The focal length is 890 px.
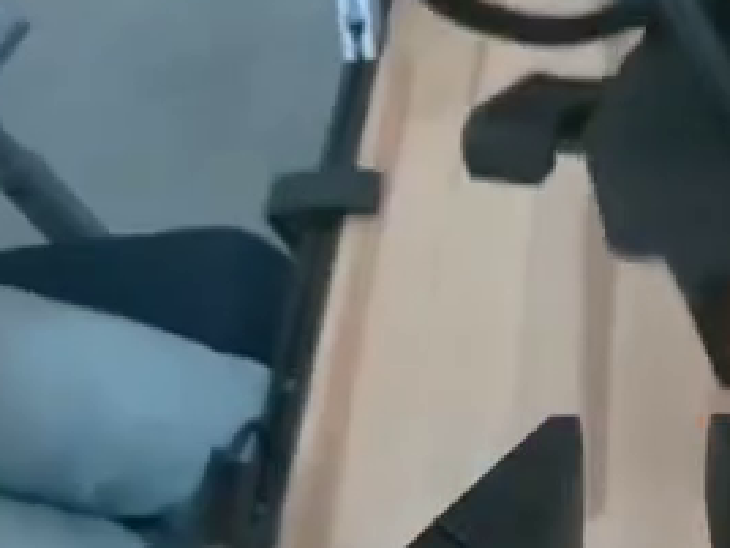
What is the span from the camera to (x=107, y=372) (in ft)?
2.417

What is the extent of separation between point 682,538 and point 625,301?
0.113m

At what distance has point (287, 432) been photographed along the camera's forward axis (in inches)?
16.63

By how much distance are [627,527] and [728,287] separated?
0.427ft

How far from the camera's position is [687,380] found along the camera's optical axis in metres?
0.368

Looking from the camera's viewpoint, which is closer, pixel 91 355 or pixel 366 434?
pixel 366 434

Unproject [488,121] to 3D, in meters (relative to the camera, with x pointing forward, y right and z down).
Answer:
(0.268, 0.038, -0.046)

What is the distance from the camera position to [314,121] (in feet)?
5.375

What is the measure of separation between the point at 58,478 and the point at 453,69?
448 mm

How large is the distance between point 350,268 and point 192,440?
29.8cm

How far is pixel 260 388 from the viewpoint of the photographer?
1.457 feet

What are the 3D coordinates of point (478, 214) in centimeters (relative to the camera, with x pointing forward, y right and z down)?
(45.0, 5.8, -3.1)

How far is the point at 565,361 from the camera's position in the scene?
0.393m

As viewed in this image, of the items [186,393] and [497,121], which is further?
[186,393]

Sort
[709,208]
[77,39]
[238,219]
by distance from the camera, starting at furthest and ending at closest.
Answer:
[77,39], [238,219], [709,208]

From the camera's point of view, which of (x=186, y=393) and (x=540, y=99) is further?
(x=186, y=393)

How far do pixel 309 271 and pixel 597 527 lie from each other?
0.199m

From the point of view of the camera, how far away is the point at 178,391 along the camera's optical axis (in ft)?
2.370

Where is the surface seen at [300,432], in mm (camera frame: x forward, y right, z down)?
(420, -27, 73)

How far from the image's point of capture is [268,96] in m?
1.711

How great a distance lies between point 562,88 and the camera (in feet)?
0.909

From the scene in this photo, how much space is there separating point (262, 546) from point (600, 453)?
0.495ft

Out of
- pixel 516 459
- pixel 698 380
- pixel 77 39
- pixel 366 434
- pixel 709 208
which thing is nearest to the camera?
pixel 516 459
